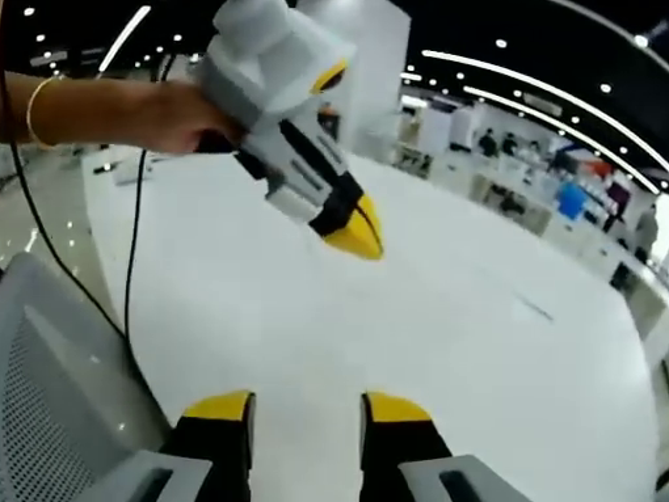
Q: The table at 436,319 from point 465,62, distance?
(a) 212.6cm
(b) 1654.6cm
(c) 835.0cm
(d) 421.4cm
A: d
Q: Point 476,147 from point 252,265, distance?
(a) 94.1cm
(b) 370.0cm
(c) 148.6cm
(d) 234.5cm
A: d
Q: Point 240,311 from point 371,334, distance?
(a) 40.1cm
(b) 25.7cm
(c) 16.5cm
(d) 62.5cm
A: c
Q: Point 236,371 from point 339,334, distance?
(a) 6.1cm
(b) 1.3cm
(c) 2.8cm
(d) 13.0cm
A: d
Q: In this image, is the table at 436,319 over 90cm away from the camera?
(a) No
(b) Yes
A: a
